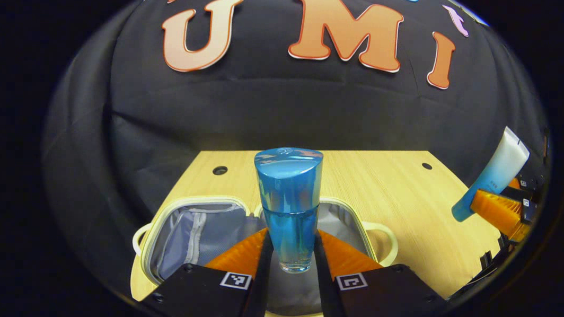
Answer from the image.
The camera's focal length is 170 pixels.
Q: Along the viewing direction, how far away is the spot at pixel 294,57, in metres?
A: It's about 0.429 m away.
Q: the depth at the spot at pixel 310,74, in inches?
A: That's 18.5 in.
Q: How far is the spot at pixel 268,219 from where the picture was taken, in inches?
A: Close to 4.1 in.
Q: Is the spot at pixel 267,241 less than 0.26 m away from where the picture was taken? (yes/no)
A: yes
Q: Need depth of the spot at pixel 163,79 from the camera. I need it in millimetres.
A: 454 mm.
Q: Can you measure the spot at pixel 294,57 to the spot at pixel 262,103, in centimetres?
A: Roughly 20.6 cm in a straight line.
